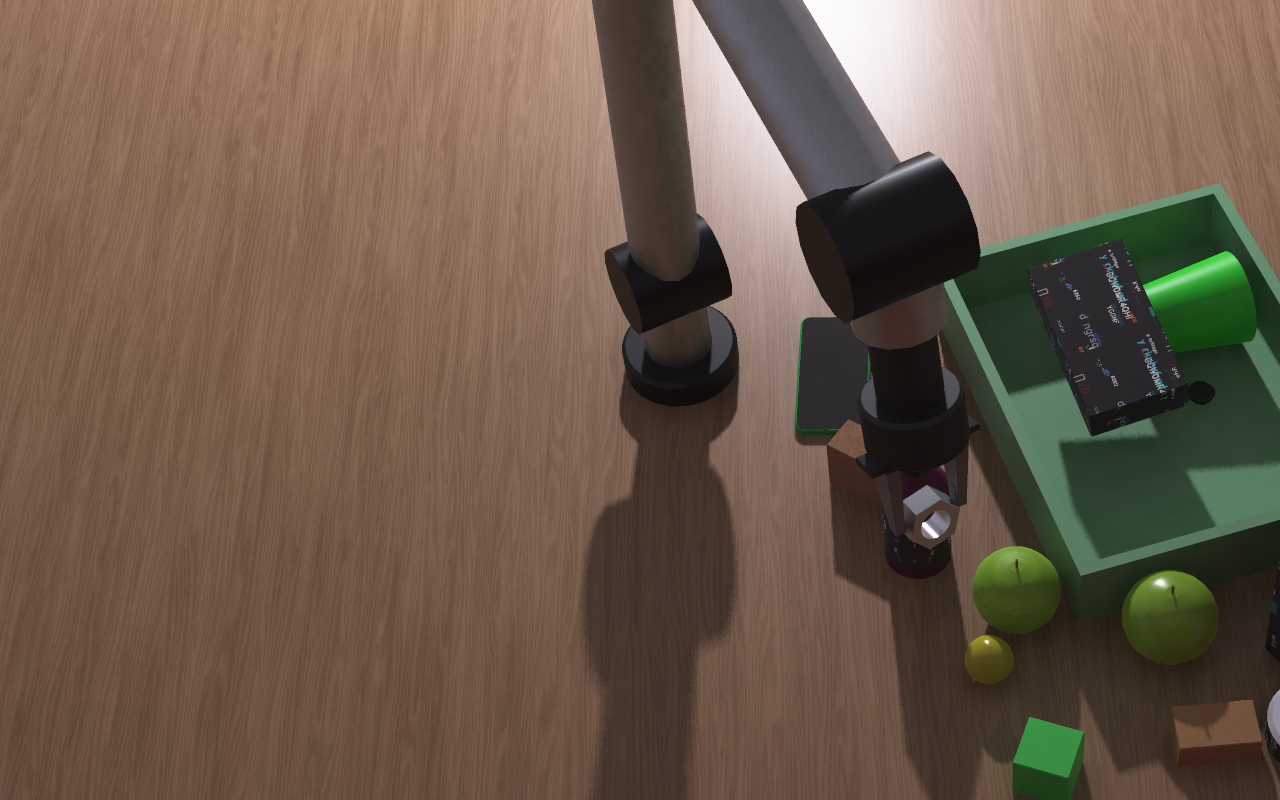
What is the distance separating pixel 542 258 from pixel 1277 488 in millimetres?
792

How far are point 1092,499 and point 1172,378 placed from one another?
138 mm

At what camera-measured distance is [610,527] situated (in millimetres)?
2249

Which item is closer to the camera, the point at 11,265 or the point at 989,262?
the point at 989,262

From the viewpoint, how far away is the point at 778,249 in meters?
2.453

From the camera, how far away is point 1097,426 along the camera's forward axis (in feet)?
7.119

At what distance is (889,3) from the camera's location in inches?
105.34

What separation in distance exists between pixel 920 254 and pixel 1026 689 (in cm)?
65.0

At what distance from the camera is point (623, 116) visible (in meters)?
2.048

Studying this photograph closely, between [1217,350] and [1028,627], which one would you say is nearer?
[1028,627]

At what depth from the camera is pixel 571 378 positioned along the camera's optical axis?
2.374m

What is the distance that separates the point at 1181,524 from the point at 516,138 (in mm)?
871

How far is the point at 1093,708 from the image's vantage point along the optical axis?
2.061 meters

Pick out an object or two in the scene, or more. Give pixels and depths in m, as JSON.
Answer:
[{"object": "box", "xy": [1107, 337], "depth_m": 2.188}, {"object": "nut", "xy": [938, 521], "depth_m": 1.755}]

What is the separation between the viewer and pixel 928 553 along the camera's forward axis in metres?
2.140

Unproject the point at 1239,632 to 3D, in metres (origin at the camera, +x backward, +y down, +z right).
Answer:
(-2.093, 0.207, 0.534)

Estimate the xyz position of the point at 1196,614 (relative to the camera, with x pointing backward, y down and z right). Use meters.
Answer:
(-2.029, 0.185, 0.480)
